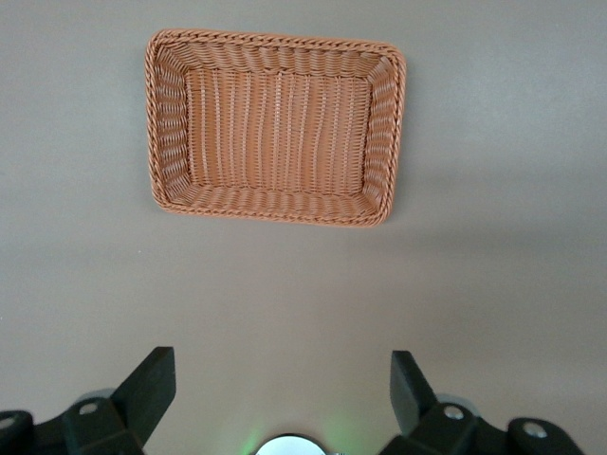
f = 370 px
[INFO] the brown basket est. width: 24.4 cm.
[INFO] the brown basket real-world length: 34.5 cm.
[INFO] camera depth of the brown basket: 55.4 cm.
